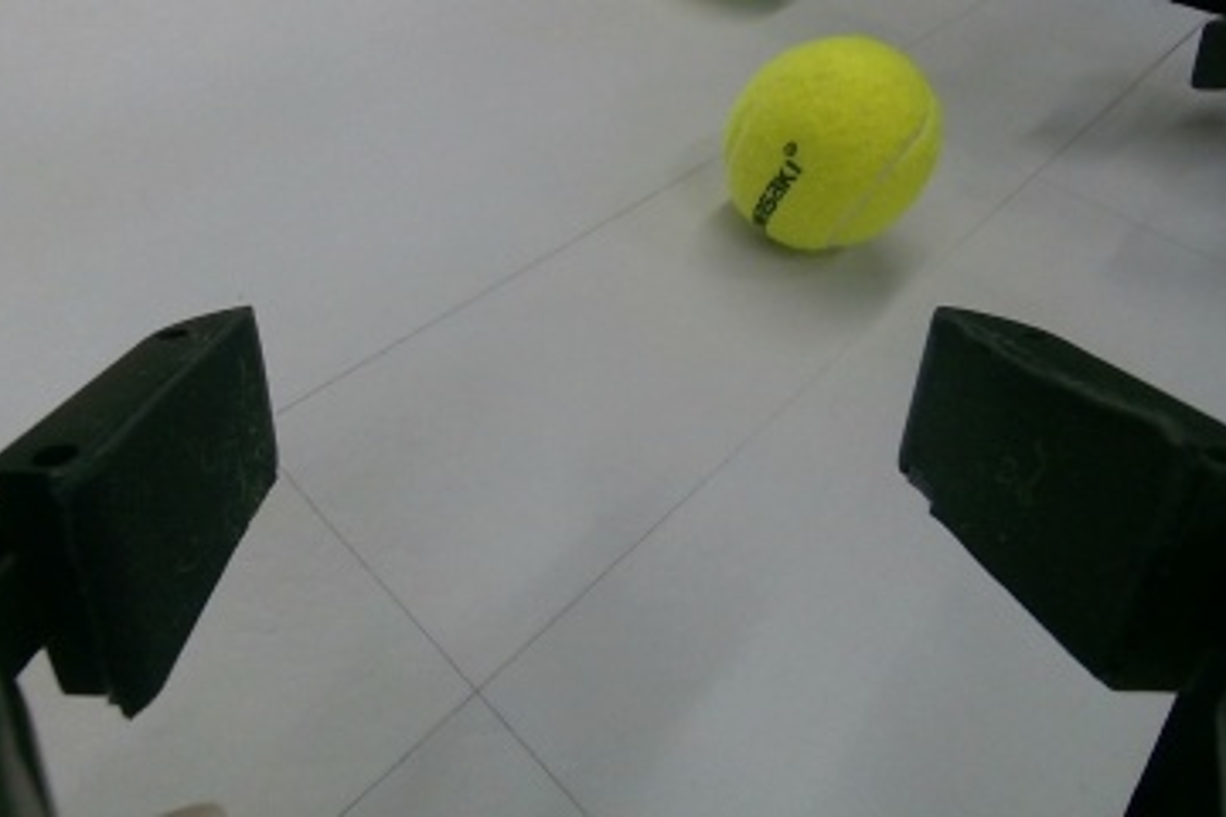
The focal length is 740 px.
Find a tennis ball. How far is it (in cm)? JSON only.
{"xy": [836, 127], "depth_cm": 21.2}
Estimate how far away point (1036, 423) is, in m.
0.076
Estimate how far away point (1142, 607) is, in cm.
6.6
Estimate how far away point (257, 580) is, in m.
0.166
